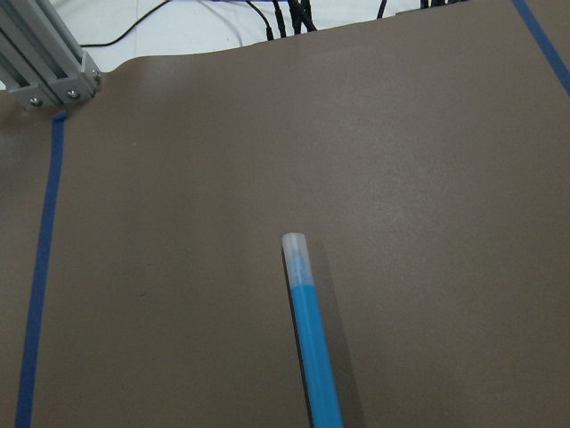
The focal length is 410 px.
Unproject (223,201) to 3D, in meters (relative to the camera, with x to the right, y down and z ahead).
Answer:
(-0.044, -0.008, 0.297)

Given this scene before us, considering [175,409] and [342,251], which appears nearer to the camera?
[175,409]

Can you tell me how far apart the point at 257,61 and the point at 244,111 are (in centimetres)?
5.5

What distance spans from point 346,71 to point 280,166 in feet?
0.338

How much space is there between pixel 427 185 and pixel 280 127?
0.119 meters

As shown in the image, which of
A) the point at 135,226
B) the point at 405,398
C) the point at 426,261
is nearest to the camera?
the point at 405,398

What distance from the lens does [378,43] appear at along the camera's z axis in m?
0.349

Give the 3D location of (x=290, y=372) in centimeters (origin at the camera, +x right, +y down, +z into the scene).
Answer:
(0.3, 9.3, 24.0)

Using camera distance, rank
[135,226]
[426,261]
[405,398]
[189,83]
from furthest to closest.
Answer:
[189,83] → [135,226] → [426,261] → [405,398]

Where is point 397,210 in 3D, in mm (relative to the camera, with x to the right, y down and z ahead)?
(76, -1, 277)

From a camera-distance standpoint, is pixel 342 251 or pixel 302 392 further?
pixel 342 251

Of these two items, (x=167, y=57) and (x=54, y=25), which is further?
(x=167, y=57)

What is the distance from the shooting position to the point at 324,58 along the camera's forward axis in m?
0.348

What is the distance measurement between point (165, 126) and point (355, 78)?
16.0 centimetres

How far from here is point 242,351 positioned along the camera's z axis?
248 millimetres

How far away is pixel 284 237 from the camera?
0.269 meters

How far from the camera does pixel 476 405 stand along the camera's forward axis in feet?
0.723

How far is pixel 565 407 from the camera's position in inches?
8.46

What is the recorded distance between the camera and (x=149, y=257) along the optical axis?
0.934 feet

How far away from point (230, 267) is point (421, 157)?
0.509 feet

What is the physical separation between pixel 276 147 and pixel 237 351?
0.150 metres

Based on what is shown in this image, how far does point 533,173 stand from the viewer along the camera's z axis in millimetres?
277

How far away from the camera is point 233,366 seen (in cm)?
24.5
